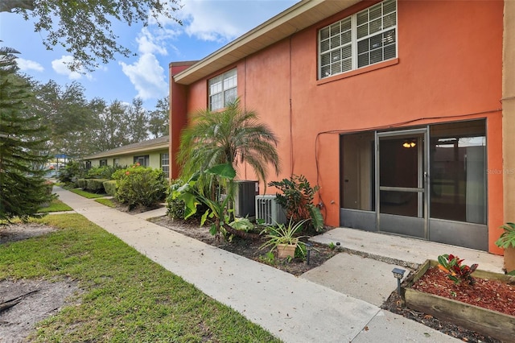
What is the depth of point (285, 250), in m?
4.535
